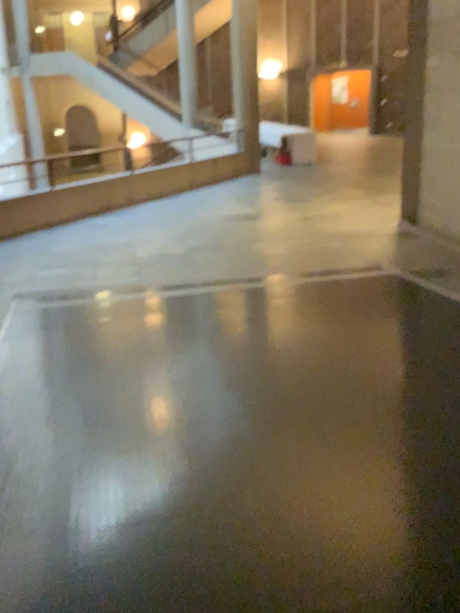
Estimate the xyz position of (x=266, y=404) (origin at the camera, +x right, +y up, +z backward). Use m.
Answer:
(0.19, -0.51, -3.54)

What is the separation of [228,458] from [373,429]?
0.71 m

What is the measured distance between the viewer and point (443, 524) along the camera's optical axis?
2427 millimetres

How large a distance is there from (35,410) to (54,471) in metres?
0.75

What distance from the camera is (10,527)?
8.46 feet

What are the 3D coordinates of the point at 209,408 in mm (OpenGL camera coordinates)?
(-106, -528, -3555)

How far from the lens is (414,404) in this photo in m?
3.40

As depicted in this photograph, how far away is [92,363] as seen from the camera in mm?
4279

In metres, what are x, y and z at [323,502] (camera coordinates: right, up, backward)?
(0.36, -0.75, -2.61)

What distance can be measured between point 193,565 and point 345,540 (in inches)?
20.8

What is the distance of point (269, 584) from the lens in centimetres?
217

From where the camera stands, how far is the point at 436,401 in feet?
11.2

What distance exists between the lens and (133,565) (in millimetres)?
2312

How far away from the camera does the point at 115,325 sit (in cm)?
491

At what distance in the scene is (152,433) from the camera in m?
3.31
